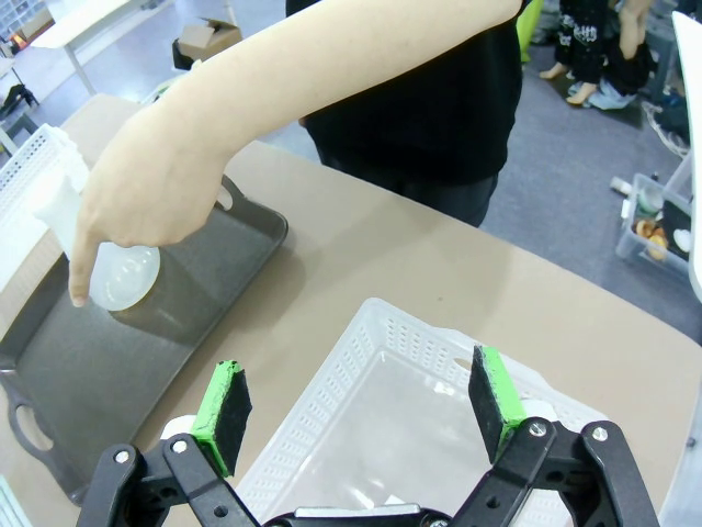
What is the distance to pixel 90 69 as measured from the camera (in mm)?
2768

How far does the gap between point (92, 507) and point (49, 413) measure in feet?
1.44

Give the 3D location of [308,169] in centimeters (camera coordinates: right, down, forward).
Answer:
(-5.5, -13.0, 48.8)

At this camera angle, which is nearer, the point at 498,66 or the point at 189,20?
the point at 498,66

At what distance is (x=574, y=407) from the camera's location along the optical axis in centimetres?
25.2

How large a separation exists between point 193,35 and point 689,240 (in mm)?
2580

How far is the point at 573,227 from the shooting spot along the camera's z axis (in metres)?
1.39

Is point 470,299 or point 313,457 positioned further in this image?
point 470,299

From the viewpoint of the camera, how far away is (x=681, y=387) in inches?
11.61

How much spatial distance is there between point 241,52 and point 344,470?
1.063 ft

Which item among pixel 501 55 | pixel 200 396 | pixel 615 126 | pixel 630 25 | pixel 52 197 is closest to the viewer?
pixel 52 197

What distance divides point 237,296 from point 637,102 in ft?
7.89

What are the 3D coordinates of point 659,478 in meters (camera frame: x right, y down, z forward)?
(0.291, 0.194, 0.259)

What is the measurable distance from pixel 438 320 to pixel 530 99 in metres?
1.88

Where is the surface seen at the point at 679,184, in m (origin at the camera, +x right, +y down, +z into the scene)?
(1.287, -0.347, 1.163)

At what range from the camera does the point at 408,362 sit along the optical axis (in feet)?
1.16

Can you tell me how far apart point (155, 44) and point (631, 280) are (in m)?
3.66

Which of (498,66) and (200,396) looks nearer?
(200,396)

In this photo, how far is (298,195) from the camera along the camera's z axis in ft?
1.54

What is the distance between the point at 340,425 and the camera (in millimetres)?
334

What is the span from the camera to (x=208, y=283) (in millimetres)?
419

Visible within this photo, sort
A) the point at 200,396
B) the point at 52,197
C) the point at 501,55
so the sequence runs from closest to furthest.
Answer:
the point at 52,197, the point at 200,396, the point at 501,55

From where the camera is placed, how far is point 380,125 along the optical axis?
1.647ft
